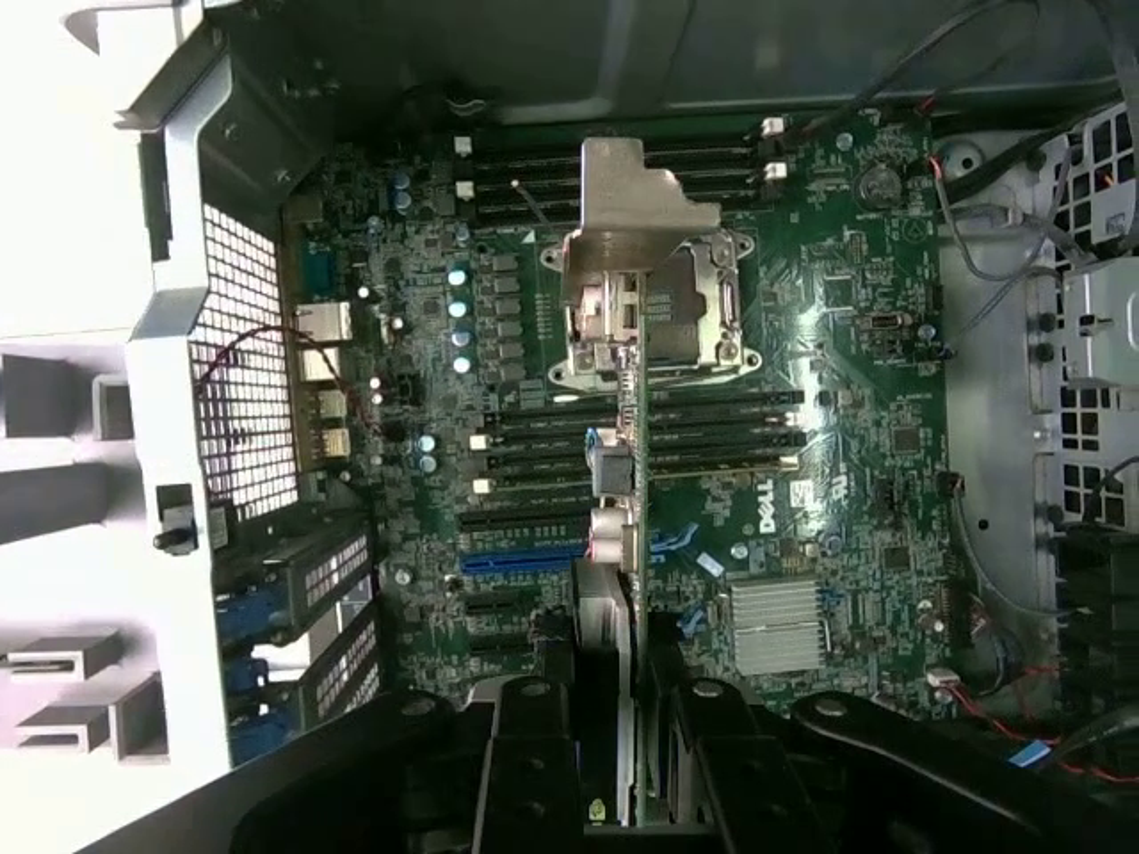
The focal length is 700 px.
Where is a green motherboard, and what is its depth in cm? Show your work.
Location: (792, 484)
Endpoints: (312, 433), (944, 413)
Size in pixels = sqrt((944 - 312)**2 + (433 - 413)**2) = 632 px
Real size ~ 30.4 cm
Depth = focal length * real size / size in pixels = 700 * 30.4 / 632 = 33.7 cm
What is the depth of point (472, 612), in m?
0.34
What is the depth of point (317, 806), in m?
0.08
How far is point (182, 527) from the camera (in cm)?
19.0
